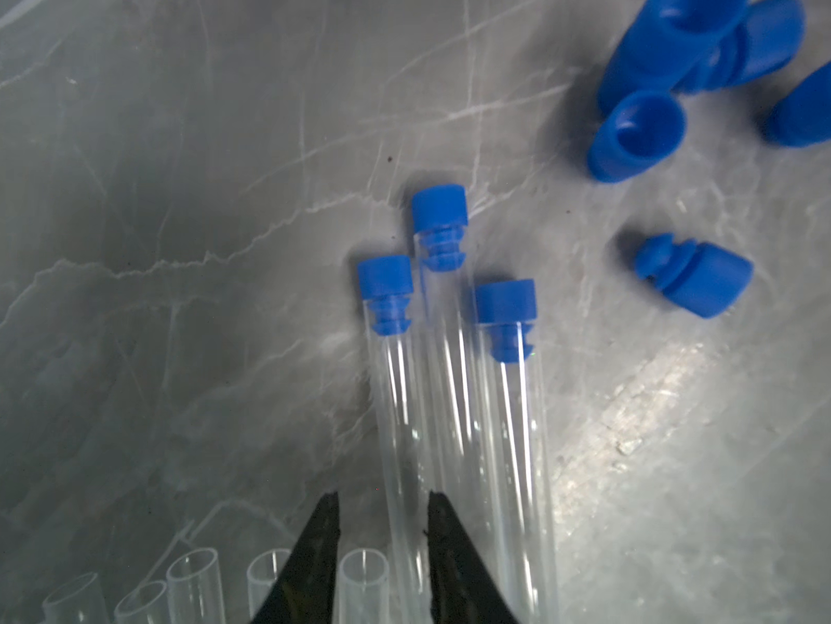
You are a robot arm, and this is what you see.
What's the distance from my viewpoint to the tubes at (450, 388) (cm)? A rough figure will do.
about 11 centimetres
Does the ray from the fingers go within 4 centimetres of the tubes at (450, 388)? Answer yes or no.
yes
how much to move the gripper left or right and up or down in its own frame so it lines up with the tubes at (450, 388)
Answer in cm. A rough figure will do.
2 centimetres right, 2 centimetres up
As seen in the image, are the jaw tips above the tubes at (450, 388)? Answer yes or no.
no
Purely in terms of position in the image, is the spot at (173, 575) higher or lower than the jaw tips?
lower
